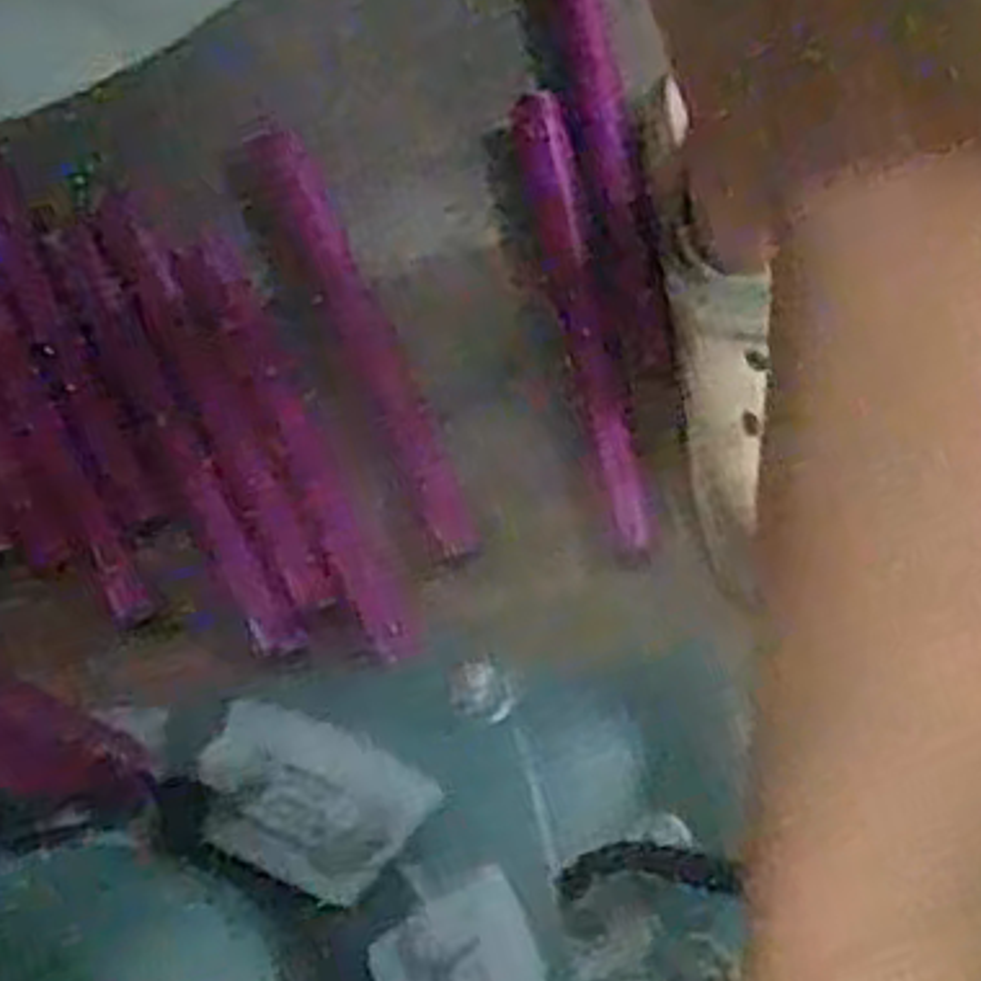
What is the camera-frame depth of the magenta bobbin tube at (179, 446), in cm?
61.5
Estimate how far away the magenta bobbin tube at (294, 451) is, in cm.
61.5
